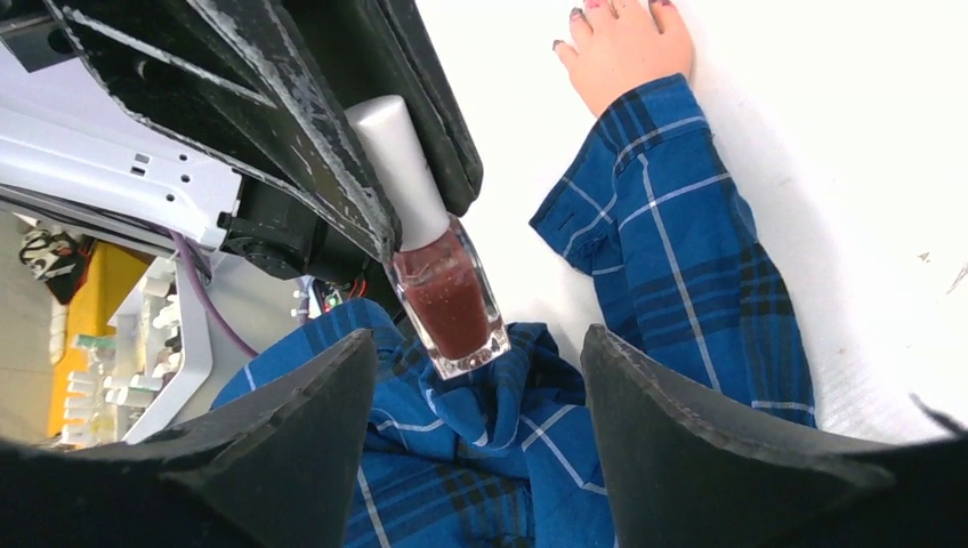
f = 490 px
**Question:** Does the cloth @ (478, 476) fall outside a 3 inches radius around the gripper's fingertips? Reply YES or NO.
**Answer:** YES

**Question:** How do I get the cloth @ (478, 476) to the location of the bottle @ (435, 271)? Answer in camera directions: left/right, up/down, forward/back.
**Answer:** 0.3 inches to the left, 4.1 inches up, 5.7 inches back

